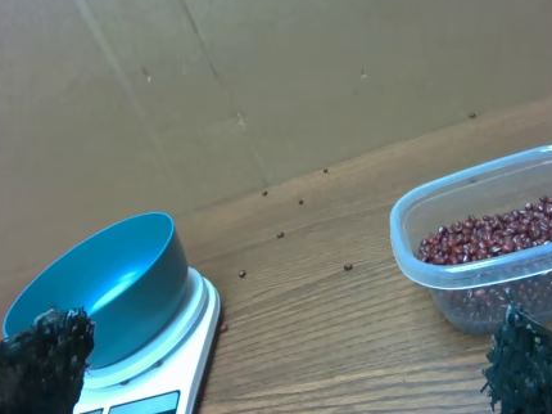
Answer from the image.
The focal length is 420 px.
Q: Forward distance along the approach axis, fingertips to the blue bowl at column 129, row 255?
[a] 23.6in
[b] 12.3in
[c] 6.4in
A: b
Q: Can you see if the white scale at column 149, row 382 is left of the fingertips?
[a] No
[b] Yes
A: b
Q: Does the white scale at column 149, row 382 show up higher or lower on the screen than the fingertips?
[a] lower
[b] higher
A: a
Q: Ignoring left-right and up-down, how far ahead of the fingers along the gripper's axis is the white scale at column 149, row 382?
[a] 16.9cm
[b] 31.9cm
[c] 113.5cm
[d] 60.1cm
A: a
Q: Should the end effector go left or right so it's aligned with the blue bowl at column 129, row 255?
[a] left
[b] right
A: a
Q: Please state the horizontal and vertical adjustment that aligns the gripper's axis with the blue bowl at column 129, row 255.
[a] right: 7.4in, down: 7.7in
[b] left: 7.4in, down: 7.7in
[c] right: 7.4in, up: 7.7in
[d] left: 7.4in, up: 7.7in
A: b
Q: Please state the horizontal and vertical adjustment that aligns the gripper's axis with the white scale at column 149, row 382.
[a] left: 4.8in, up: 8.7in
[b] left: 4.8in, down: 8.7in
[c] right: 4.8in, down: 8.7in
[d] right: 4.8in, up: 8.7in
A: b
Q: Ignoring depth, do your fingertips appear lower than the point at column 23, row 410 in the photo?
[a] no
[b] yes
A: a
